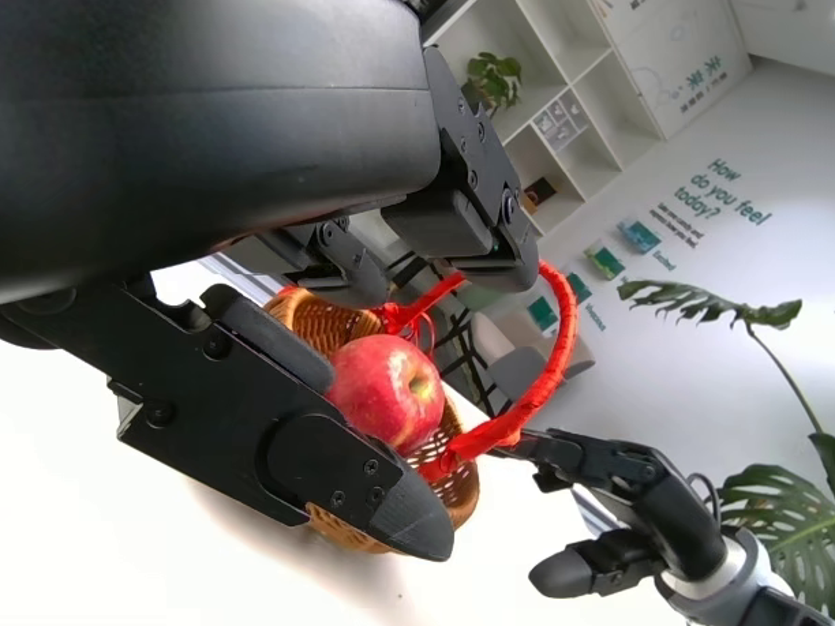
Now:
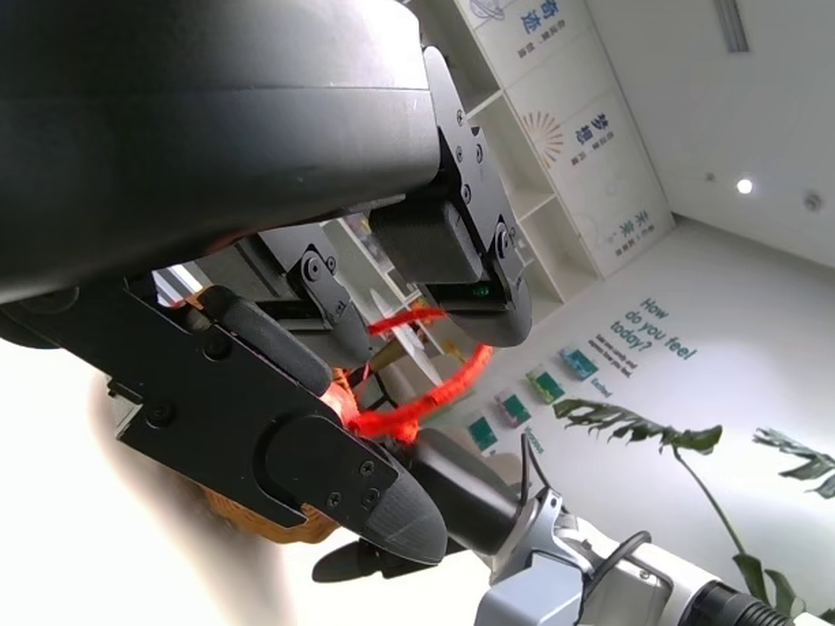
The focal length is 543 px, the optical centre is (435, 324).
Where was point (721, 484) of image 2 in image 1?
[797, 360]
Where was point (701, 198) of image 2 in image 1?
[787, 33]
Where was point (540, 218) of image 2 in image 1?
[595, 78]
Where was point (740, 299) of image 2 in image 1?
[826, 152]
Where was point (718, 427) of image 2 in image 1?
[797, 301]
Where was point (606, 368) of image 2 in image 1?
[669, 240]
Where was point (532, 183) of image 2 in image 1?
[586, 36]
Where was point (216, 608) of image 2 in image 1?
[327, 596]
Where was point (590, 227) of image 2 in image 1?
[651, 82]
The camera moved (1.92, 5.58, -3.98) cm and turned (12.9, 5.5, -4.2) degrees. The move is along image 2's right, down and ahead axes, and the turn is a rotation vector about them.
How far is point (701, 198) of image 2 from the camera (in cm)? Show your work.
In image 1: (787, 33)
Lens distortion: small
Corrected for the turn = (787, 33) rotated by (-12.9, -5.5, 4.2) degrees = (706, 207)
Parallax in y = 207 - 198 = 9 px, too small to triangulate
Depth: about 358.2 cm
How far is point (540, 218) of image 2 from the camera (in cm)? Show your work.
In image 1: (595, 78)
Lens distortion: small
Corrected for the turn = (595, 78) rotated by (-12.9, -5.5, 4.2) degrees = (542, 227)
Parallax in y = 227 - 218 = 9 px, too small to triangulate
Depth: about 404.2 cm
